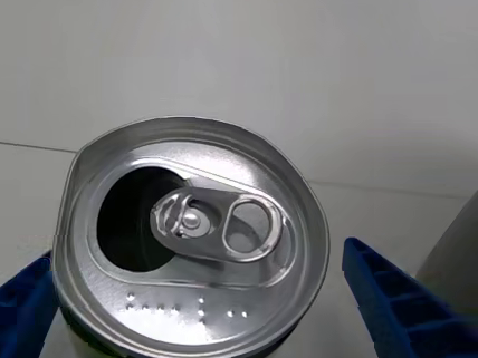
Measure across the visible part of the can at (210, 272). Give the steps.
Actual span: about 4.9 cm
Endpoints: (64, 318), (328, 237)
Apparent span = sqrt((328 - 64)^2 + (318 - 237)^2) = 276 px
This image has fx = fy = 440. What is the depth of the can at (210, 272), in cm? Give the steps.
Distance = focal length * actual span / apparent span = 440 * 4.9 / 276 = 7.8 cm
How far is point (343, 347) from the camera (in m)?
0.173
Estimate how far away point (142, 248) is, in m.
0.079
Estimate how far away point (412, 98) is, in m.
0.288
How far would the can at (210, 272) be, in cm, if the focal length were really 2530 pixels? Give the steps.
Distance = focal length * actual span / apparent span = 2530 * 4.9 / 276 = 44.9 cm
